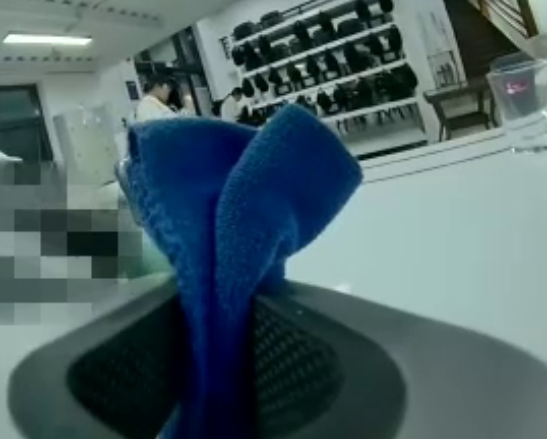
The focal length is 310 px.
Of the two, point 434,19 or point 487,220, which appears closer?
point 487,220

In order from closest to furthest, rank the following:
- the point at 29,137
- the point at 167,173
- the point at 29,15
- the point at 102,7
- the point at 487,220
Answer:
the point at 167,173
the point at 487,220
the point at 29,15
the point at 102,7
the point at 29,137

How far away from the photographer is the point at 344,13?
2.84 metres

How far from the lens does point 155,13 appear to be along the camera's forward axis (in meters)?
3.67

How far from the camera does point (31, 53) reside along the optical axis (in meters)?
3.37

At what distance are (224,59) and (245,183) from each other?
6898mm

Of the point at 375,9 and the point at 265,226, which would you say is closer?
the point at 265,226

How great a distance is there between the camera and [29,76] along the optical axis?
3.61 meters

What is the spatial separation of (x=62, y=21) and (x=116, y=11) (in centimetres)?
85.6

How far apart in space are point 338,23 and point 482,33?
5007 mm

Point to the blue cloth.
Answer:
(228, 204)

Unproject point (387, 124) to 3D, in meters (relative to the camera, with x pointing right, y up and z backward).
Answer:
(1.643, 1.258, -4.155)

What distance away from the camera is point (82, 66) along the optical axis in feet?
13.97

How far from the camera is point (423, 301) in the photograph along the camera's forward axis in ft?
0.69

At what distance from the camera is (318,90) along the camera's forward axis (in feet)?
10.90

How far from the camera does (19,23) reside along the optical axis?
239.2cm

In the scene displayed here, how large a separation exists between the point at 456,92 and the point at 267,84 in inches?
84.07

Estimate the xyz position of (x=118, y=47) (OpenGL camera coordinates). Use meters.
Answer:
(-2.617, 2.828, -4.190)
